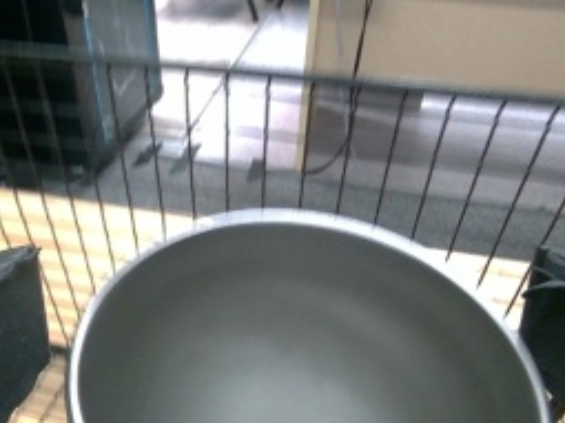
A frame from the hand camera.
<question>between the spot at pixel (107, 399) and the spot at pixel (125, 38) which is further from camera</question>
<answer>The spot at pixel (125, 38)</answer>
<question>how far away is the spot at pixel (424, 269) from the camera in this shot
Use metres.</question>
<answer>0.116 m</answer>
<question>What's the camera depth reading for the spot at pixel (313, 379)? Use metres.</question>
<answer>0.126 m</answer>
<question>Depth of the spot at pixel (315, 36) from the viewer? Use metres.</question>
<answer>1.354 m</answer>
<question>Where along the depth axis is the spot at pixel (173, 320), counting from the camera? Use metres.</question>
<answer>0.115 m</answer>
